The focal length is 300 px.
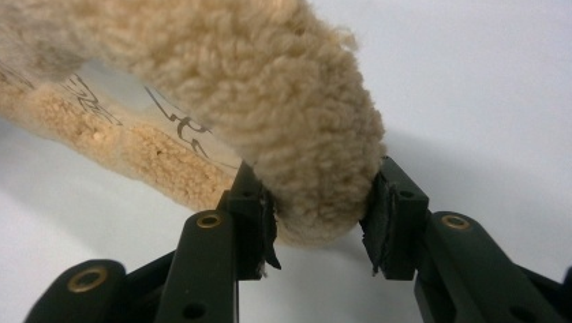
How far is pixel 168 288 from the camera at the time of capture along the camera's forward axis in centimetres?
5.3

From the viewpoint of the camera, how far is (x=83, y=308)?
0.168 ft

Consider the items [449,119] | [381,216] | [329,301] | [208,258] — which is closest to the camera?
[208,258]

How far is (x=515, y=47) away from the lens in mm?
176

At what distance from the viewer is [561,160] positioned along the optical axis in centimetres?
13.9

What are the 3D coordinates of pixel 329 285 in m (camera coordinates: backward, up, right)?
(-0.131, -0.055, 0.019)

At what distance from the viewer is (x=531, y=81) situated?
163 millimetres

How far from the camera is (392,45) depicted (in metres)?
0.196

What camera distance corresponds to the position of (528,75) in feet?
0.540

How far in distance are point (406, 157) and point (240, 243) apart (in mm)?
110

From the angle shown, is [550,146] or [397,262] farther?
[550,146]

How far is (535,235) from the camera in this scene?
4.96 inches

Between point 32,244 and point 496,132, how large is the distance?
10.43 inches

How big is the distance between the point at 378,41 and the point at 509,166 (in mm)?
111

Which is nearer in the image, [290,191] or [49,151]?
[290,191]

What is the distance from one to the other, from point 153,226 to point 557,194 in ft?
0.649

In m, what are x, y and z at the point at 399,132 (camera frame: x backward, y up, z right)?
(-0.162, 0.016, 0.062)

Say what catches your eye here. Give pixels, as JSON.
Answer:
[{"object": "fleece cloth", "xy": [269, 85]}]
